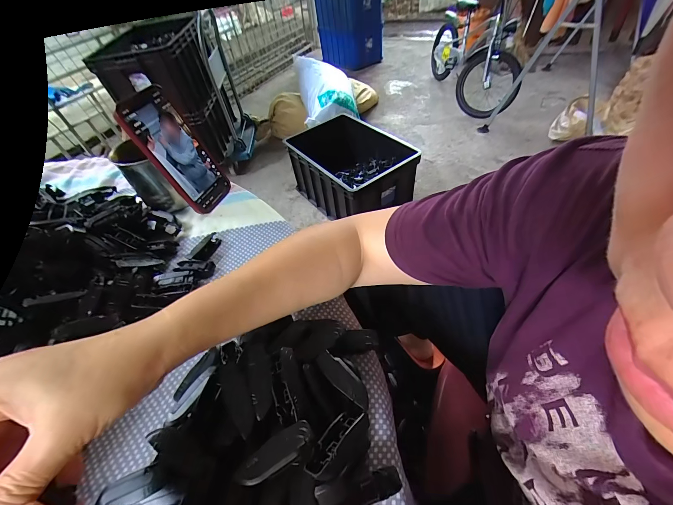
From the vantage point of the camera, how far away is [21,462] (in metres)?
0.140

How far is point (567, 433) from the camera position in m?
0.222

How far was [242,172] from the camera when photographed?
2067 mm

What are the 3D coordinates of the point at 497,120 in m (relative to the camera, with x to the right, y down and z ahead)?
(1.106, -0.906, 2.018)

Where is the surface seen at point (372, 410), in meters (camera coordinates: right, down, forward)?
(0.030, 0.132, 0.245)

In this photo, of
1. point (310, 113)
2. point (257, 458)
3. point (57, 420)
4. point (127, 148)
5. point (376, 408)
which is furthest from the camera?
point (310, 113)

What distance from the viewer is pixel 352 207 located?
4.304 feet

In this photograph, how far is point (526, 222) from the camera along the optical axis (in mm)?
210

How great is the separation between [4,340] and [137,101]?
28.5cm

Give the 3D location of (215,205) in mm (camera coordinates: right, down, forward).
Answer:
(-186, -72, 449)

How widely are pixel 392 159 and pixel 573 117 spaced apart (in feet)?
4.095

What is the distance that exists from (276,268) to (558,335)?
0.722ft

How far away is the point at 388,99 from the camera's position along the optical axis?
252.6 cm

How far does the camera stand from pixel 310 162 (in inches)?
55.81

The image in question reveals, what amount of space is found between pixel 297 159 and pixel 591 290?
146.2 cm

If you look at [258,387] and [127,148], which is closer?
[258,387]

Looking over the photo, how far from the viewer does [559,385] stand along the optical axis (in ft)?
0.744

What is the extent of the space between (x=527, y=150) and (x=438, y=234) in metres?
2.129

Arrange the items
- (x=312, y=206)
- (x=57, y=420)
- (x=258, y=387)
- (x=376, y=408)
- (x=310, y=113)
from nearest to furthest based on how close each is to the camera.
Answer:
(x=57, y=420)
(x=258, y=387)
(x=376, y=408)
(x=312, y=206)
(x=310, y=113)

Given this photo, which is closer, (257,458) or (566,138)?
(257,458)

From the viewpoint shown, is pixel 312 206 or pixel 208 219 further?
pixel 312 206

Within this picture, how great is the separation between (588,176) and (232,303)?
0.257m

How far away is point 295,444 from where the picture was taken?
192 millimetres
